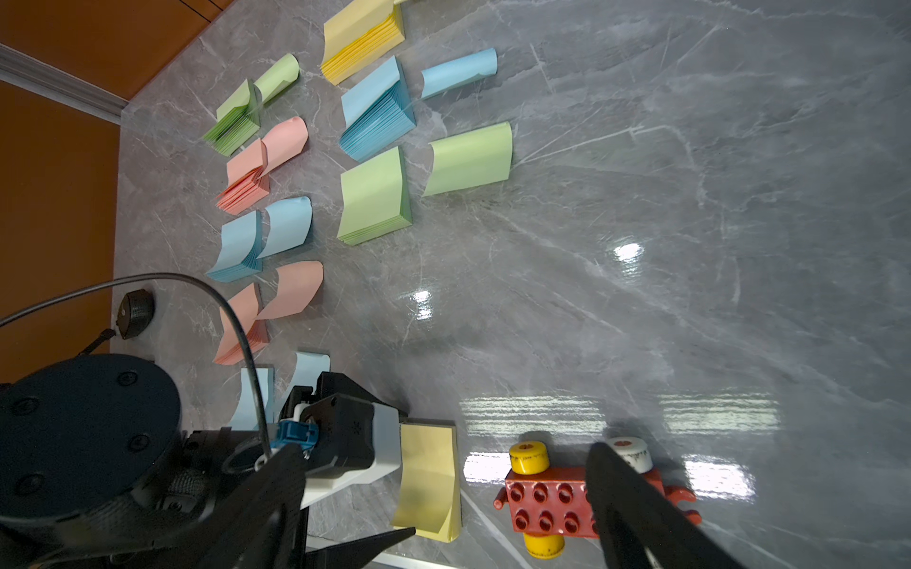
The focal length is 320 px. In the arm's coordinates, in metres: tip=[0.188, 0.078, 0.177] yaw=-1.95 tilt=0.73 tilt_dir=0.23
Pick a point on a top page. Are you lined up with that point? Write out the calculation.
Top page: at (425, 513)
Spot straight below the gripper: (547, 373)
Gap right in the picture: about -0.094 m
Gap up in the picture: about -0.107 m
Picture right, in the arm's axes = (cos(yaw), sin(yaw)) = (cos(-1.95), sin(-1.95)) = (-0.370, -0.929)
Picture up, in the arm's axes = (-sin(yaw), cos(yaw)) = (0.929, -0.370)
Move = gap right * picture right + gap up * picture up = -0.094 * (-0.370, -0.929) + (-0.107) * (0.929, -0.370) = (-0.065, 0.127) m
Goal = tip + move = (0.188, 0.078) + (-0.065, 0.127) = (0.123, 0.205) m
Length of the move = sqrt((-0.065)^2 + 0.127^2) = 0.143 m
Lined up (within 0.02 m)? 0.143 >= 0.02, so no
